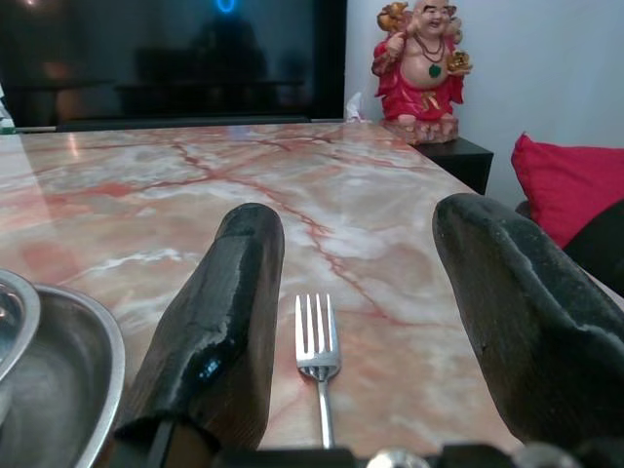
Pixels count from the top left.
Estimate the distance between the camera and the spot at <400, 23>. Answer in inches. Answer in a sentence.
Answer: The scene depth at the spot at <400, 23> is 45.6 inches.
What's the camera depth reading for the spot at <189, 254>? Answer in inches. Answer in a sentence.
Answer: From the lens, the spot at <189, 254> is about 12.6 inches away.
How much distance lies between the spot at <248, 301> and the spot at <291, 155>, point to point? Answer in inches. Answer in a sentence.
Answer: The segment joining the spot at <248, 301> and the spot at <291, 155> has a length of 21.8 inches.
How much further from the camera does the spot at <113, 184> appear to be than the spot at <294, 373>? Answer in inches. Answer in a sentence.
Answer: The depth of the spot at <113, 184> minus the depth of the spot at <294, 373> comes out to 10.4 inches.
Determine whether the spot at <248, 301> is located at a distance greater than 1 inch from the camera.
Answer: yes
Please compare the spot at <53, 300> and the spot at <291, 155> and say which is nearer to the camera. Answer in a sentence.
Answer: The spot at <53, 300> and the spot at <291, 155> differ in depth, and the closer of them is the spot at <53, 300>.
